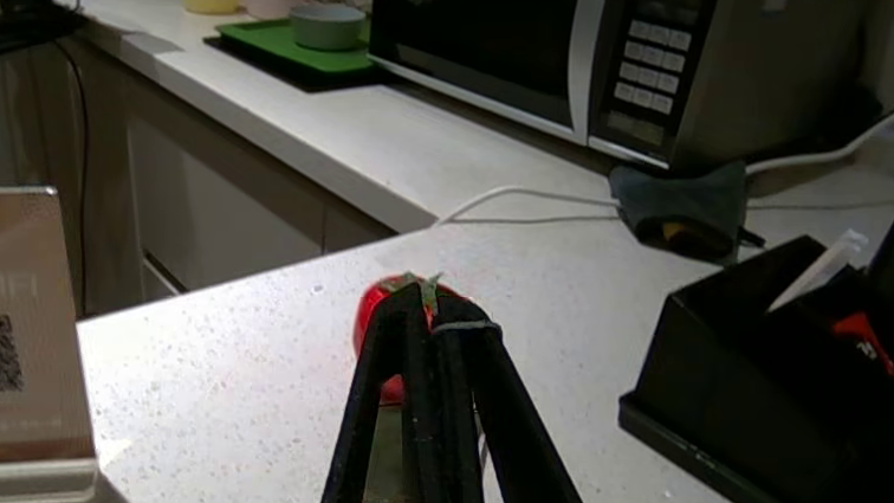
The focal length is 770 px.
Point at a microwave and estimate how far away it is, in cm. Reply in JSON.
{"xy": [652, 34], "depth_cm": 73.2}
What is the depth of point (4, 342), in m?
0.360
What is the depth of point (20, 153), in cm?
163.9
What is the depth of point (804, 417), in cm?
38.6
